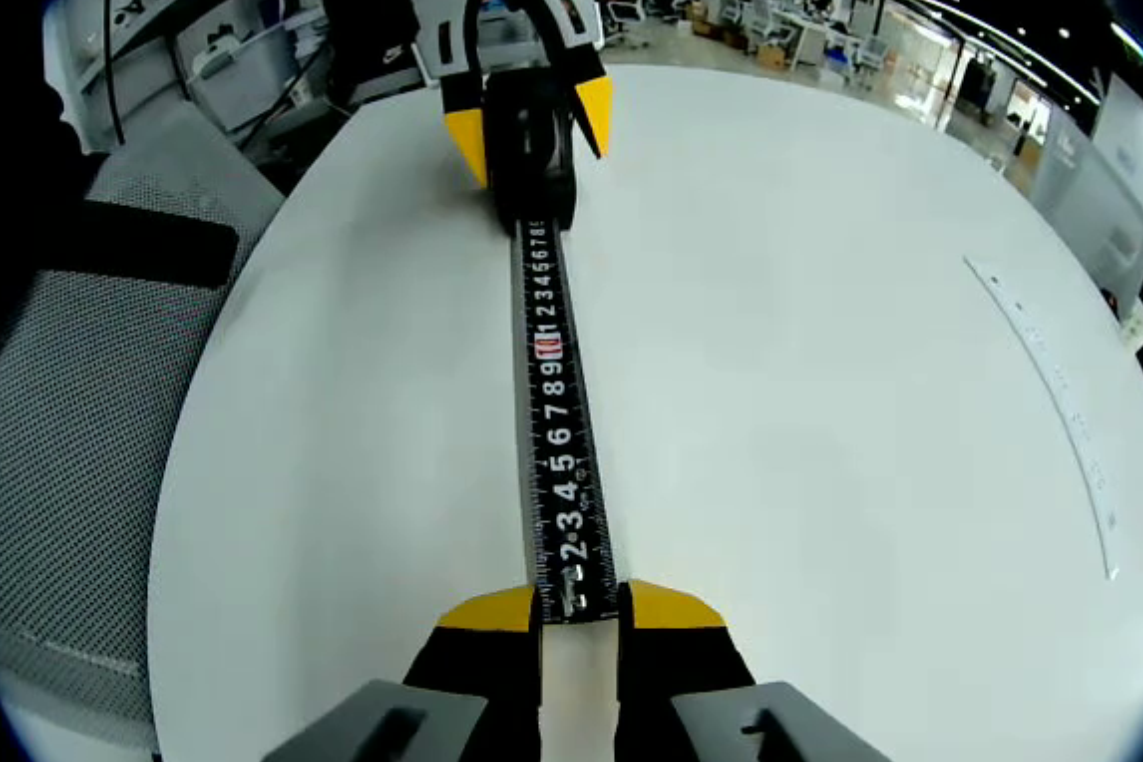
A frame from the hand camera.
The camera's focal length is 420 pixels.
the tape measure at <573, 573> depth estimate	0.116 m
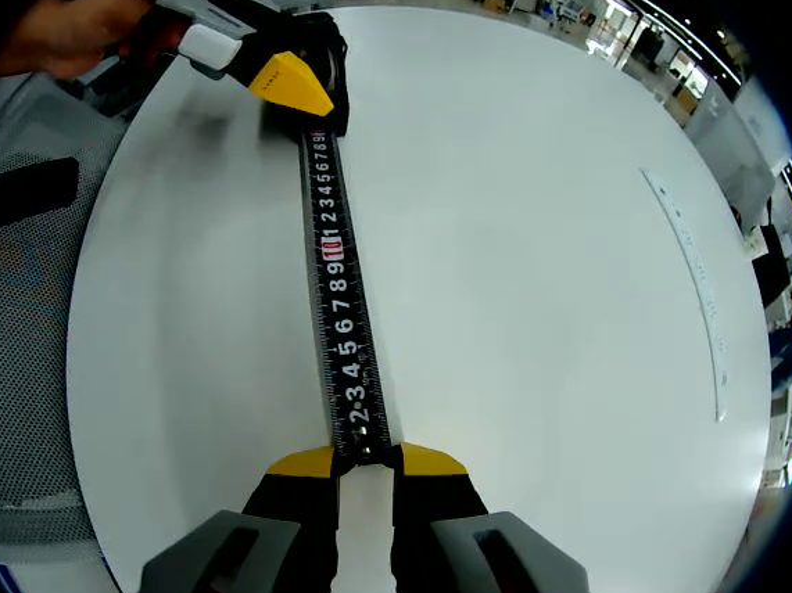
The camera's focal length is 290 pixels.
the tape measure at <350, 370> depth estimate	0.114 m
